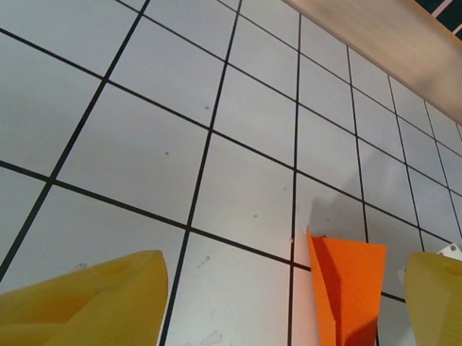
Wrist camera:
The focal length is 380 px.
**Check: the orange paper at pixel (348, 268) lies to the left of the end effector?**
No.

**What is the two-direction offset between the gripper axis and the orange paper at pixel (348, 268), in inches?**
2.3 inches to the right, 7.2 inches down.

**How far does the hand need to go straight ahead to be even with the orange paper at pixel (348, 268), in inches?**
About 7.0 inches.

